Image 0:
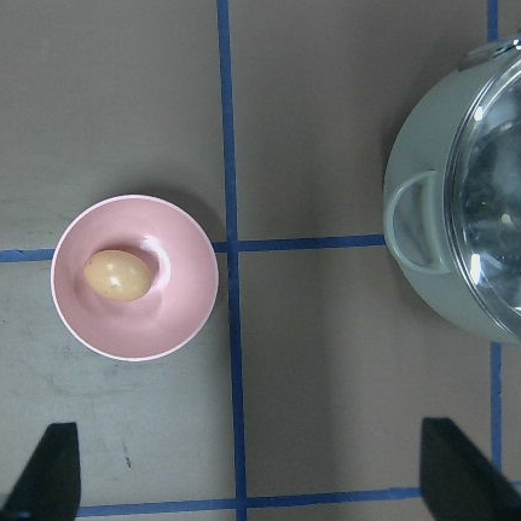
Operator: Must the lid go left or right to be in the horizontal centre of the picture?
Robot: Left.
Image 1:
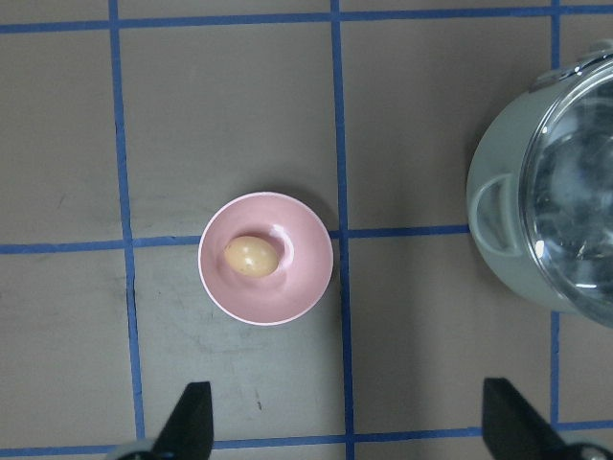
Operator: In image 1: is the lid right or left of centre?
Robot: Right.
